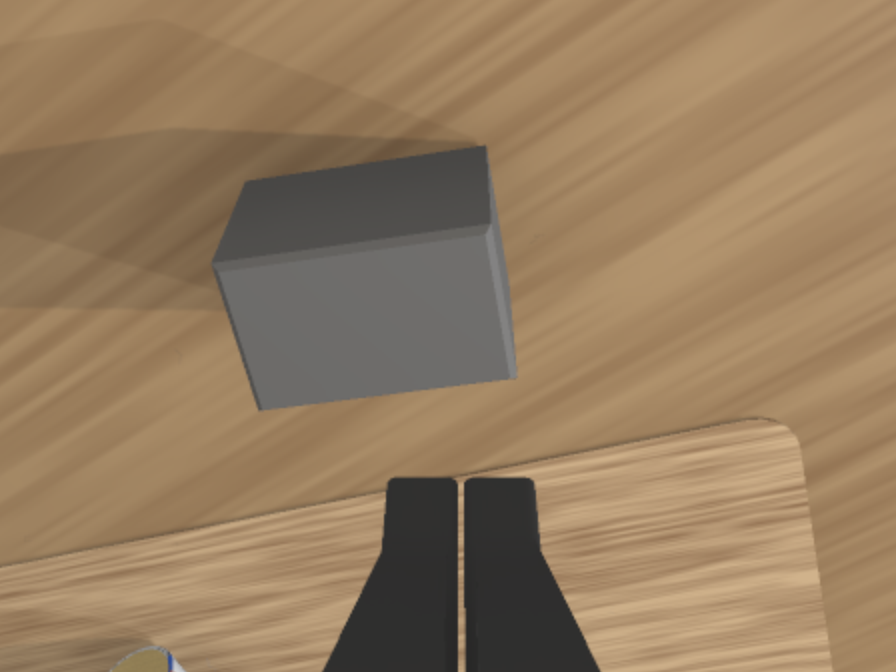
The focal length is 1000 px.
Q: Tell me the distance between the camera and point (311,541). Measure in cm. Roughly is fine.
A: roughly 26 cm
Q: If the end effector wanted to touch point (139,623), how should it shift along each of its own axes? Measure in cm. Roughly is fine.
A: left by 9 cm, down by 14 cm and forward by 9 cm
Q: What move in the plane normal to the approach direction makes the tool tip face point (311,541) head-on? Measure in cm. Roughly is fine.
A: left by 4 cm and down by 10 cm
